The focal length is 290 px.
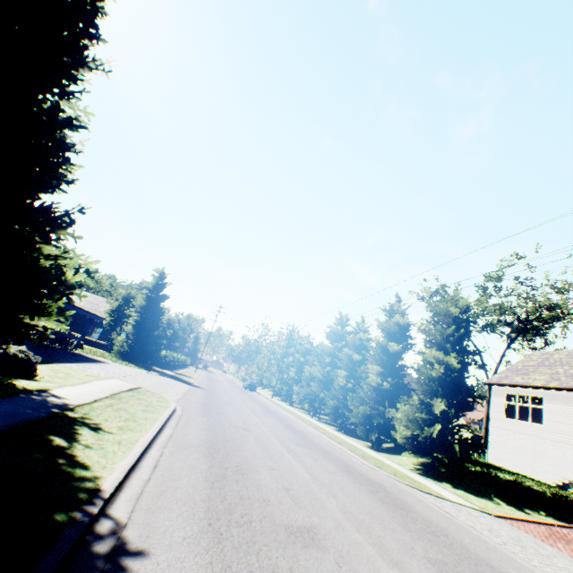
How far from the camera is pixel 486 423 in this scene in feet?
111

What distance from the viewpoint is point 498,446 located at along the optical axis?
21.9m

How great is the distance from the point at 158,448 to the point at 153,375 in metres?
17.2

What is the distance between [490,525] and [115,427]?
1120 centimetres

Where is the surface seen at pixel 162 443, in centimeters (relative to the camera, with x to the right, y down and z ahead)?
(-302, 383, 698)

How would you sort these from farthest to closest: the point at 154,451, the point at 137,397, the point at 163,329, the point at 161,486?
the point at 163,329 > the point at 137,397 > the point at 154,451 > the point at 161,486

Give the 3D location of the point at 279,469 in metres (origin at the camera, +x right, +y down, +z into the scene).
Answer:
(-0.18, 5.03, 7.86)

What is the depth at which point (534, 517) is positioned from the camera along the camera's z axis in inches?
454

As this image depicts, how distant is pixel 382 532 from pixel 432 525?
243 centimetres

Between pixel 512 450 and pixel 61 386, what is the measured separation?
2782 cm

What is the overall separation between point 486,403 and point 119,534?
138 ft

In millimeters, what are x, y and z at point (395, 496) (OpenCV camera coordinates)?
(3367, 6498, 8867)

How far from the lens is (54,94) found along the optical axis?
7.82m

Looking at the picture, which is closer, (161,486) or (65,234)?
(161,486)

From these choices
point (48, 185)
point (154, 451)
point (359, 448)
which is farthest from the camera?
point (359, 448)

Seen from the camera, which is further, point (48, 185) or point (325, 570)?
point (48, 185)

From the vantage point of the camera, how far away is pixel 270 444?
10.7 meters

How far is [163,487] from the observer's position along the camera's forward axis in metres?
4.78

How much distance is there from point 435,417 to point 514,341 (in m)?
30.0

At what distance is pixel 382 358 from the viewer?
870 inches

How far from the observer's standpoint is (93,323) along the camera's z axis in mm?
50188

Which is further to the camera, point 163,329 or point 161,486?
point 163,329

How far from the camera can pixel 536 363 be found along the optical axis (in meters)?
24.3
